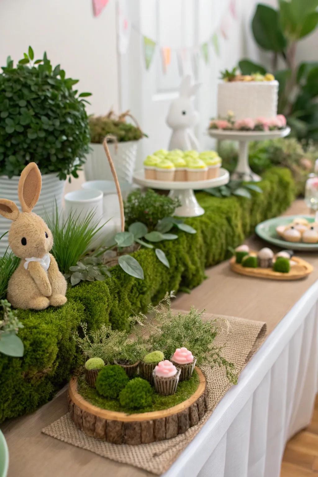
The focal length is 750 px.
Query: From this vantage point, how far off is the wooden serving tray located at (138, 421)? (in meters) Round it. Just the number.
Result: 1.52
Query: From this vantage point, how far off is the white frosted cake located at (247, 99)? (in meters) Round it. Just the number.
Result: 2.80
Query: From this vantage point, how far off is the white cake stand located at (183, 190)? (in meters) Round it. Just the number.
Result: 2.33
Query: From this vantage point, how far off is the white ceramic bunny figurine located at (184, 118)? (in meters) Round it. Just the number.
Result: 2.52
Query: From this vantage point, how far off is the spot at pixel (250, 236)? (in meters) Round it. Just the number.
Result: 2.76
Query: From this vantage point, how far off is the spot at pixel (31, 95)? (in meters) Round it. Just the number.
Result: 1.81
